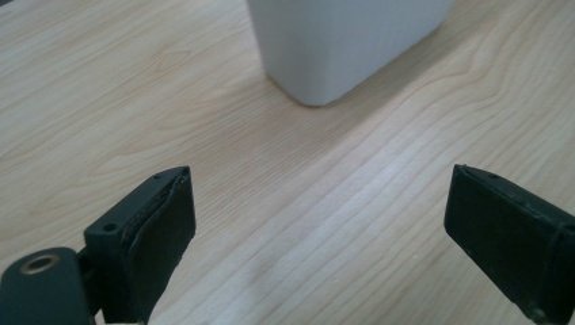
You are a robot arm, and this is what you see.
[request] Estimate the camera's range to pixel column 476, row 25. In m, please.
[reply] Approx. 0.226 meters
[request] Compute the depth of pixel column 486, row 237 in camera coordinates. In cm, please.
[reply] Approx. 8.0 centimeters
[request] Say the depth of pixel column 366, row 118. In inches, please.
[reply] Approx. 7.7 inches
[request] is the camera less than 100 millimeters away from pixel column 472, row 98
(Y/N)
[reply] N
